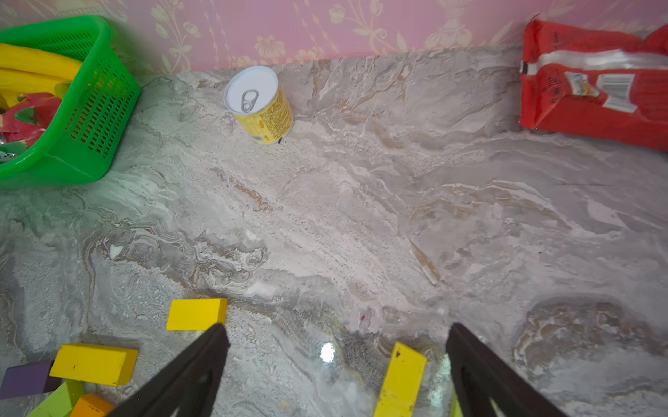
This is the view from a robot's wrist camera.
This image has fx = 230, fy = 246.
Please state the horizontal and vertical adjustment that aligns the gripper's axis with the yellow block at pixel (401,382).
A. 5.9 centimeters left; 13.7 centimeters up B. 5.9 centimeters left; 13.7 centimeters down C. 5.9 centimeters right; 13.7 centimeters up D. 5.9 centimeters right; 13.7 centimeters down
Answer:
D
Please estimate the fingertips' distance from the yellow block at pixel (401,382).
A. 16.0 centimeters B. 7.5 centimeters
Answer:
A
